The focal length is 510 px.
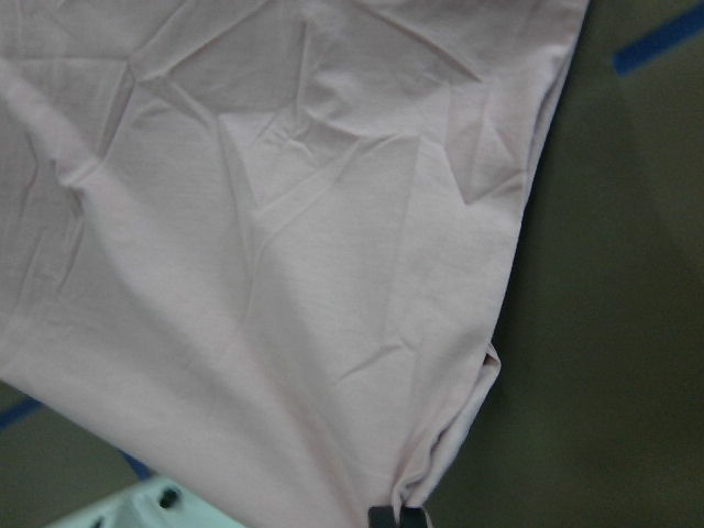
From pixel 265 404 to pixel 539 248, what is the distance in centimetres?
14.8

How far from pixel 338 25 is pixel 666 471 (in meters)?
0.265

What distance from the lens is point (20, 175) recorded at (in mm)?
286

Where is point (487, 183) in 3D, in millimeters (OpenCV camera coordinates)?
(60, -36, 229)

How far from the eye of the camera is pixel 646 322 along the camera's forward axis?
23.4cm

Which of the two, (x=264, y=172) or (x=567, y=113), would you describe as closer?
(x=567, y=113)

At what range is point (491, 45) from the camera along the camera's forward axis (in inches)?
8.87

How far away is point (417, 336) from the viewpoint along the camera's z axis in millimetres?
218

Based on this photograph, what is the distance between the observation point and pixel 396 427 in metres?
0.196

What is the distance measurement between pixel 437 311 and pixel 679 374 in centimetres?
12.1

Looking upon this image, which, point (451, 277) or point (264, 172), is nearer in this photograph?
point (451, 277)

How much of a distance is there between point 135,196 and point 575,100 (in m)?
0.224

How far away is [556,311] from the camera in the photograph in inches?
9.52

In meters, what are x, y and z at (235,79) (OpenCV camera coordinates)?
(-0.058, -0.091, 0.253)

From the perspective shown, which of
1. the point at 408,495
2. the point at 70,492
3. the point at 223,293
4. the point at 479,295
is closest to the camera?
the point at 408,495

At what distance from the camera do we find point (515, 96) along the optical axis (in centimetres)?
22.4

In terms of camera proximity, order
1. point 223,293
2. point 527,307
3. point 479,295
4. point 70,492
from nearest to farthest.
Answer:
point 479,295 < point 527,307 < point 223,293 < point 70,492

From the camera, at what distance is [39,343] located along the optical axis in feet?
0.982

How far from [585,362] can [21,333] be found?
1.035ft

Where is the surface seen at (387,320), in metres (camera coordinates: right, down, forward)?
(0.015, 0.026, 0.226)

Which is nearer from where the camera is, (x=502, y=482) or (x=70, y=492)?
(x=502, y=482)

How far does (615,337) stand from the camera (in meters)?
0.239

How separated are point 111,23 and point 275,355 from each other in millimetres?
185
